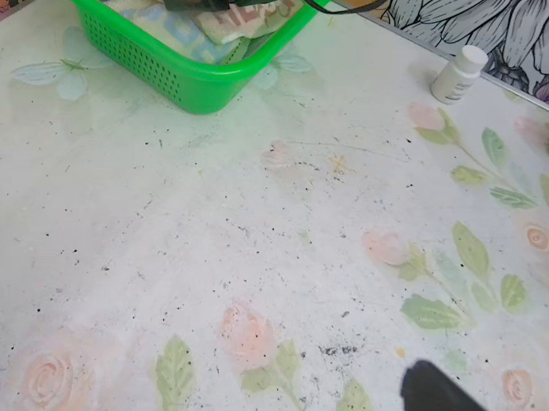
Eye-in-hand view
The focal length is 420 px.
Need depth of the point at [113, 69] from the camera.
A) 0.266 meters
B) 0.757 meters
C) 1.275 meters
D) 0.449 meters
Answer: D
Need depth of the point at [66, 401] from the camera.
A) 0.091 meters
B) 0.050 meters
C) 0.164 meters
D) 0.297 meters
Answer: D
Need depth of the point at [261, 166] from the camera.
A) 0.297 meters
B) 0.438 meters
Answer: B
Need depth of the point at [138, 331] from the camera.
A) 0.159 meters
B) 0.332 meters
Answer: B
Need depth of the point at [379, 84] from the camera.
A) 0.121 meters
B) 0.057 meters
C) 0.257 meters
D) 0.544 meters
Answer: D
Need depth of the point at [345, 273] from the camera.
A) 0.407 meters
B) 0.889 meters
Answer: A
